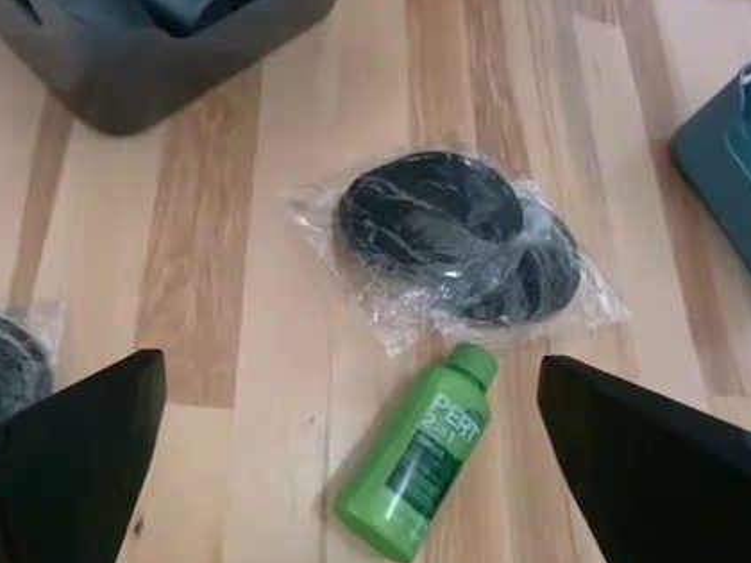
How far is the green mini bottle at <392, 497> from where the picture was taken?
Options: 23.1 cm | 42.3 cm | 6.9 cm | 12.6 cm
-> 23.1 cm
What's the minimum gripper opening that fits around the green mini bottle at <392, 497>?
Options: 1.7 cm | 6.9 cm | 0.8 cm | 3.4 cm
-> 3.4 cm
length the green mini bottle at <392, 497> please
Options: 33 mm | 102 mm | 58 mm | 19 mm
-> 102 mm
